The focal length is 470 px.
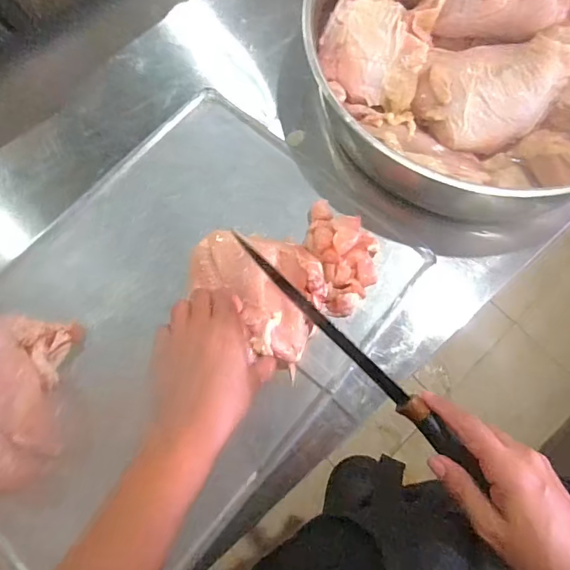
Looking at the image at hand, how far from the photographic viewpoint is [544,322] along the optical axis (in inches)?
55.49

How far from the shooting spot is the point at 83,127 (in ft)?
1.824

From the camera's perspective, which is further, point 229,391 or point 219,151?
point 219,151

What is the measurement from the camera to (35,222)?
0.520 meters

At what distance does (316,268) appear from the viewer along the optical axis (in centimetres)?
44.8

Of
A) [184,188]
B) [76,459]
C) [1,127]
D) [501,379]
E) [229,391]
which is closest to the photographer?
[229,391]

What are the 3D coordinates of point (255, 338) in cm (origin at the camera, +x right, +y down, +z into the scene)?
(-2.4, 4.6, 41.7)

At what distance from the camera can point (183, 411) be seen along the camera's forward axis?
0.355 metres

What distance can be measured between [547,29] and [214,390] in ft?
1.530

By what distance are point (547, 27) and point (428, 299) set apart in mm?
298

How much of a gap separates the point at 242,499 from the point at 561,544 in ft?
0.823

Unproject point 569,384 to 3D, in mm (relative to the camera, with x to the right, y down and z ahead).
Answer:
(701, 244, 1096)

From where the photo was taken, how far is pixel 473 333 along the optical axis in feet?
4.079

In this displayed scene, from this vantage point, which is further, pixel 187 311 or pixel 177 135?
pixel 177 135

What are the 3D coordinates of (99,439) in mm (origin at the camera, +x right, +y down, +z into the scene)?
(-168, 141, 457)

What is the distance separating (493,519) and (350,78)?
411mm

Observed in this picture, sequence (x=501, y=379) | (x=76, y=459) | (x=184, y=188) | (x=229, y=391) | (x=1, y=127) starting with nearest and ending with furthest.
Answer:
(x=229, y=391) → (x=76, y=459) → (x=184, y=188) → (x=1, y=127) → (x=501, y=379)

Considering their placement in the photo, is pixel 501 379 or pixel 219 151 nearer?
pixel 219 151

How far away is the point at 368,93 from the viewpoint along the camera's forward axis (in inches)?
18.38

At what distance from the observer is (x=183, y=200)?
0.519m

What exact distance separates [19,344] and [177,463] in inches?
8.32

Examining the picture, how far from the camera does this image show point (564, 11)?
0.438 metres

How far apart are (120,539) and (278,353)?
0.174 m
